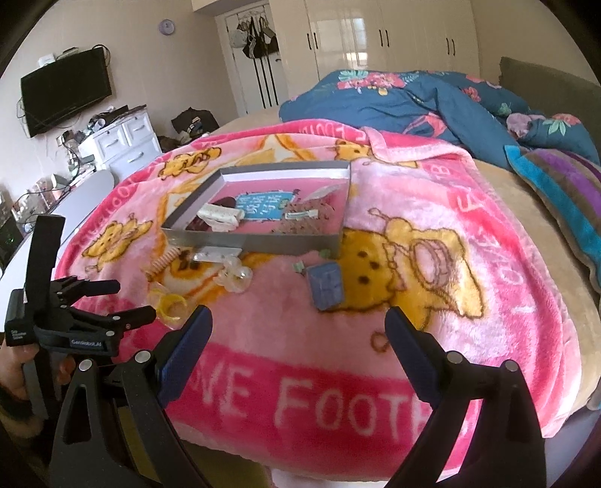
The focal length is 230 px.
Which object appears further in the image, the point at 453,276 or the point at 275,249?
the point at 275,249

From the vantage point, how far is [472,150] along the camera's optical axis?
46.5 centimetres

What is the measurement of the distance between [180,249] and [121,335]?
232mm

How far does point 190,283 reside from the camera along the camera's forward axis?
11.42 inches

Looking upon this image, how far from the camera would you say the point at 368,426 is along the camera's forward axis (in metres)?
0.14

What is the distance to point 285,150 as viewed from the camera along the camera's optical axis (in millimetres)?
620

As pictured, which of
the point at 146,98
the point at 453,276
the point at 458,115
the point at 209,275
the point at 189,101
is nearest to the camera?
the point at 453,276

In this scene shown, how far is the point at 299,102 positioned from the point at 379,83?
1.069 feet

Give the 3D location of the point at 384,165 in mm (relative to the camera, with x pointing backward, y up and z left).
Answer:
(-449, 174, -183)

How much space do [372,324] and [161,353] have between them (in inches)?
7.53

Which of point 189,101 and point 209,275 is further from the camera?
point 189,101

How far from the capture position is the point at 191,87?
2020 mm

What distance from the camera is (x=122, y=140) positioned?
43.49 inches

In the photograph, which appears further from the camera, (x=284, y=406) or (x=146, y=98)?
(x=146, y=98)

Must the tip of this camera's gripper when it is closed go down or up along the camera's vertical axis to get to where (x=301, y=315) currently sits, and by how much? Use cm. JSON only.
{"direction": "down", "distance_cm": 3.5}

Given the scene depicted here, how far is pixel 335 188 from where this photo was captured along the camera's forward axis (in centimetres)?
38.8

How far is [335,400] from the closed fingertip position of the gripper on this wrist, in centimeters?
10.6

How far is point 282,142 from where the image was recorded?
635 millimetres

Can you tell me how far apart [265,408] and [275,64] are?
3604 mm

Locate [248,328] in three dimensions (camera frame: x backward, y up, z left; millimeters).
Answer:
(-228, -86, 53)

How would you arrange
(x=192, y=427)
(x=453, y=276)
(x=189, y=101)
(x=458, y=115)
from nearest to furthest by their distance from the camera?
(x=192, y=427)
(x=453, y=276)
(x=458, y=115)
(x=189, y=101)

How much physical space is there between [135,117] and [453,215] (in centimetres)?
188.0

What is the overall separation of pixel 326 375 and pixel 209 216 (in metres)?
0.28

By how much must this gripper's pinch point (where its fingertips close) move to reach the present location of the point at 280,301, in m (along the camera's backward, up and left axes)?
(-0.122, -0.024, 0.021)

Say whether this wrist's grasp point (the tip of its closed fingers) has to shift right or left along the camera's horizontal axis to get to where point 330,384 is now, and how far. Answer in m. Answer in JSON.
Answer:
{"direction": "right", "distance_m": 0.027}

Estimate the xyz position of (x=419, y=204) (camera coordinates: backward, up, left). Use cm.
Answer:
(-33.9, 6.9, -19.9)

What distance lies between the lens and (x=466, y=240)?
0.890 feet
